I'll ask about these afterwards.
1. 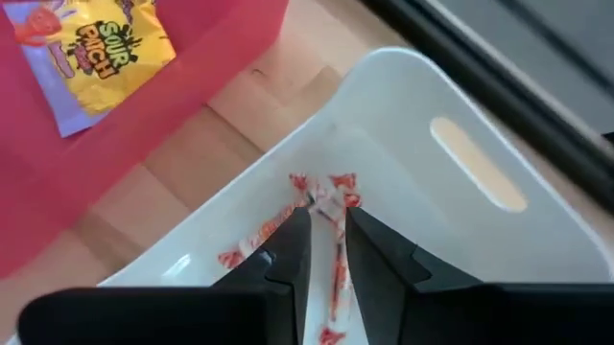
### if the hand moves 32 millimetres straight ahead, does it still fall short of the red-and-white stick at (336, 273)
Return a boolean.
true

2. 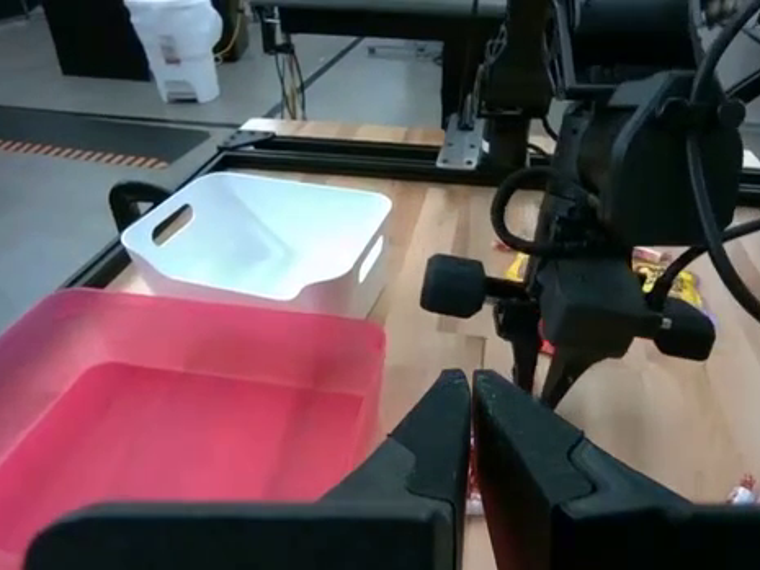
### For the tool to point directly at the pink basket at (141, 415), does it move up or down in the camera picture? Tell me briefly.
Down, toward the pink basket at (141, 415).

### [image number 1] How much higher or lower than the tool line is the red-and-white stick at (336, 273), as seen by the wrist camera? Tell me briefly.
I'd say 62 millimetres down.

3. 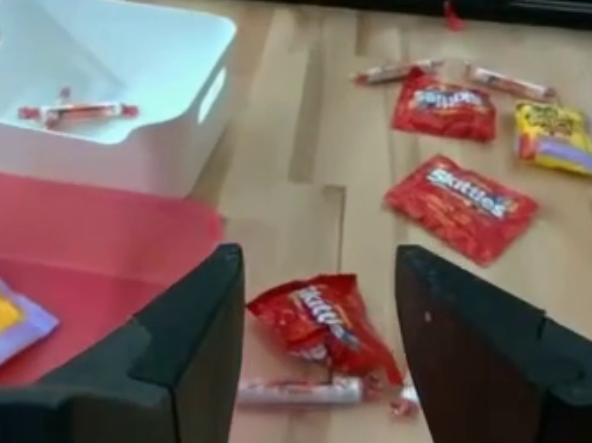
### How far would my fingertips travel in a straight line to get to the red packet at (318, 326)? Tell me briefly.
My estimate: 209 millimetres.

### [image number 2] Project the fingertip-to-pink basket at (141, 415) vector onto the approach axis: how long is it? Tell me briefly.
231 millimetres from the fingertips.

